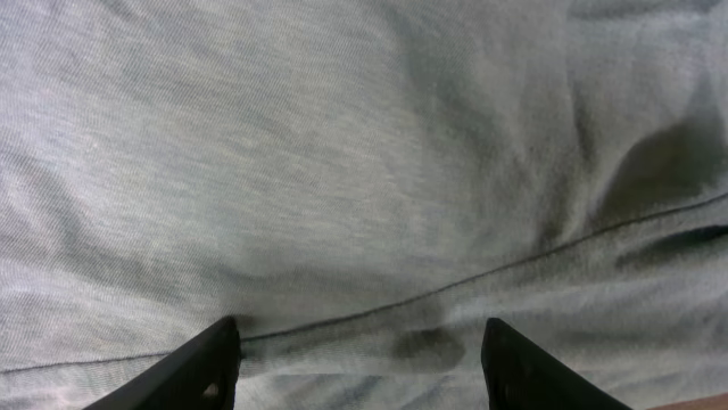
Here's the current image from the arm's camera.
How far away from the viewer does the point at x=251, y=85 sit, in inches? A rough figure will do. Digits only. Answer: 3
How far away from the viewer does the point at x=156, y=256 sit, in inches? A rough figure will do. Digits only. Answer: 4
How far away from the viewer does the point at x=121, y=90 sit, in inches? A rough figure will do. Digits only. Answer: 3
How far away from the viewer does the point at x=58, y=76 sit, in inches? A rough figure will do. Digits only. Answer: 3
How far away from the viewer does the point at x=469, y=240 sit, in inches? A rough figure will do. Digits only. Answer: 4
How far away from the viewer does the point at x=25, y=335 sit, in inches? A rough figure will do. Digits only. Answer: 4
